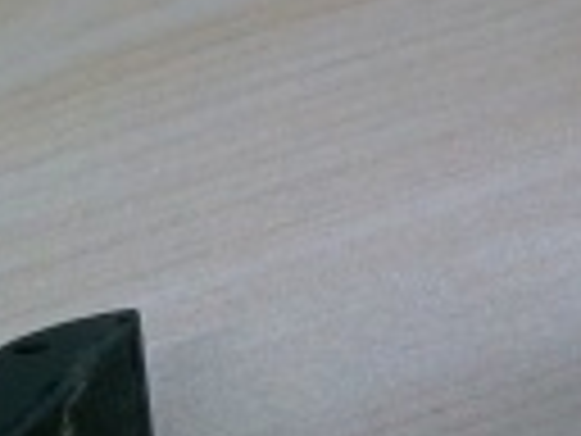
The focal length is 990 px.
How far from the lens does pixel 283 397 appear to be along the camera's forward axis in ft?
0.34

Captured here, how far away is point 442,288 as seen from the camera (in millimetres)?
108

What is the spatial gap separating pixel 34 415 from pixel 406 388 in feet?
0.14

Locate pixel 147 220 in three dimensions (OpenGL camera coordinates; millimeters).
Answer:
(-16, -1, -120)

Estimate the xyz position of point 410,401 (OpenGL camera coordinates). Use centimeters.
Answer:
(1.3, -1.9, -10.1)

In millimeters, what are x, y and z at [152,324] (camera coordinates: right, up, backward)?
(-14, -12, -113)

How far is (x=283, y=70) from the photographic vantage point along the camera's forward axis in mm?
130

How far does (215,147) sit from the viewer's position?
0.409ft

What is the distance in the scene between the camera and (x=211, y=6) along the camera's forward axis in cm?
13.8

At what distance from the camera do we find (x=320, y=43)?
0.13 meters

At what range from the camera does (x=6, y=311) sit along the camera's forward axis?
4.61 inches

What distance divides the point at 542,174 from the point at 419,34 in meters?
0.03

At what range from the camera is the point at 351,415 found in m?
0.10

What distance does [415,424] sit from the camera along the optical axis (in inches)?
3.93
